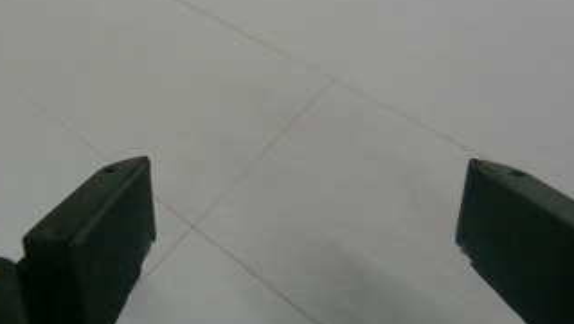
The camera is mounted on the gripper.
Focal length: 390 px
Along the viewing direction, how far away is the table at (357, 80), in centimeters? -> Close to 18.1 centimeters.
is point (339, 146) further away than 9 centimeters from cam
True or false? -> True
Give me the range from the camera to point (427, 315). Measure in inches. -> 4.9 inches or so.
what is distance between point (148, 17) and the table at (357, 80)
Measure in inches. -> Looks like 4.5 inches.
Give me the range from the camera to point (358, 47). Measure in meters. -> It's roughly 0.193 meters from the lens.
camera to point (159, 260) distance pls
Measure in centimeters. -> Roughly 13.2 centimeters from the viewpoint.
